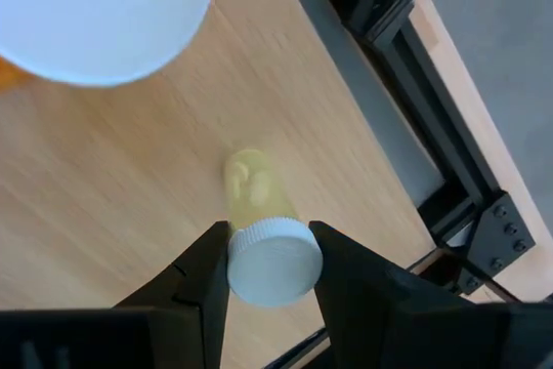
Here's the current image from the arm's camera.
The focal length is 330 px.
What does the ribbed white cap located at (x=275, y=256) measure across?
Probably around 0.025 m.
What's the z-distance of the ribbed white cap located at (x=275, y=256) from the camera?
Close to 0.087 m.
